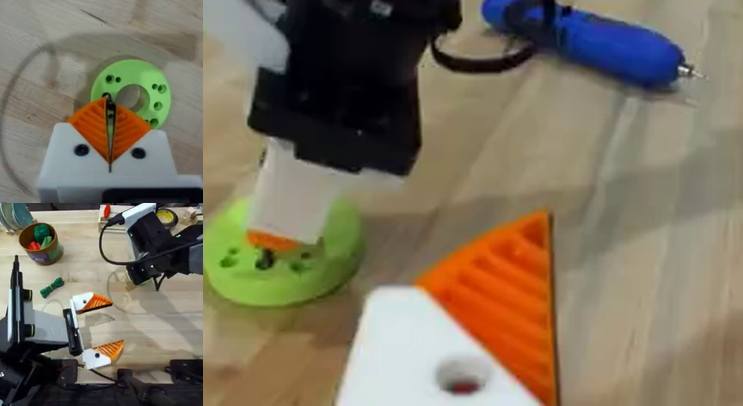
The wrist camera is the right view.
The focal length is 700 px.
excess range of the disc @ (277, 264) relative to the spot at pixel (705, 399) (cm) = 5.4
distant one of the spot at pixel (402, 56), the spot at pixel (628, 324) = spot at pixel (628, 324)
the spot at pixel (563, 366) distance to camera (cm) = 35.9
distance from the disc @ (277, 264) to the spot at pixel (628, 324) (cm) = 19.4
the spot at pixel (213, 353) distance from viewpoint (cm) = 37.2
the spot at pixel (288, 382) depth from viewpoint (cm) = 35.6
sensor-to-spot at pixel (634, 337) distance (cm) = 37.3
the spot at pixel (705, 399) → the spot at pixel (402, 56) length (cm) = 22.0
